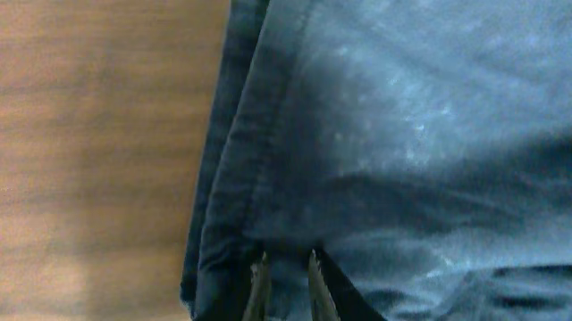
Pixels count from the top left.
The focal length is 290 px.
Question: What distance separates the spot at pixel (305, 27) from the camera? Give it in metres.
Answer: 0.098 m.

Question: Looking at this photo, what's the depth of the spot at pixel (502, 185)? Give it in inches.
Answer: 4.7 in.

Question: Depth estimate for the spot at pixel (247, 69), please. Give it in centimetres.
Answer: 9.4 cm.

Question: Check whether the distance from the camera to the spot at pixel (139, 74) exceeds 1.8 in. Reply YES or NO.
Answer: YES.

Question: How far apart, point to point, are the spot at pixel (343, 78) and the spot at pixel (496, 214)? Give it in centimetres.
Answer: 8.5 cm.

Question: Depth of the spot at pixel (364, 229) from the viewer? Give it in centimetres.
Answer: 10.5 cm.

